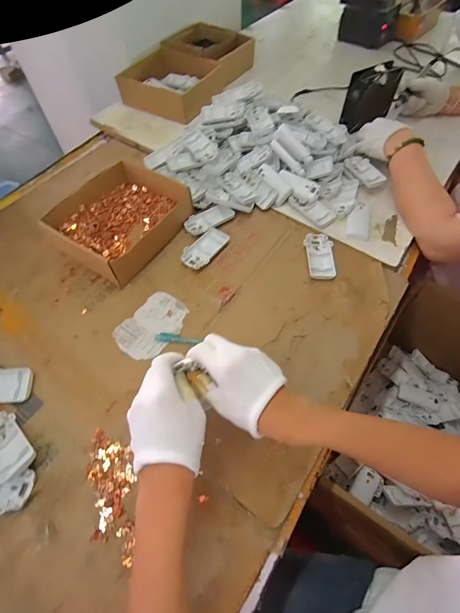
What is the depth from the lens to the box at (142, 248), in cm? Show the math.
Edge pixels: (74, 258), (163, 175)
Physical size across the view ≈ 22.8 cm
Size in the image = √((163 − 74)² + (258 − 175)²) = 122 px
Focal length ≈ 320 px
Distance from the camera = focal length × physical size / size in the image = 320 × 22.8 / 122 = 59.8 cm
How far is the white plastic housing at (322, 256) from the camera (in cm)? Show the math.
Edge pixels: (317, 234), (322, 280)
Physical size across the view ≈ 8.4 cm
Size in the image = √((322 − 317)² + (280 − 234)²) = 46 px
Distance from the camera = focal length × physical size / size in the image = 320 × 8.4 / 46 = 58.4 cm
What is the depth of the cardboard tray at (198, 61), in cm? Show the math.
Edge pixels: (137, 109), (240, 33)
Physical size across the view ≈ 34.4 cm
Size in the image = √((240 − 137)² + (109 − 33)²) = 128 px
Distance from the camera = focal length × physical size / size in the image = 320 × 34.4 / 128 = 86.0 cm
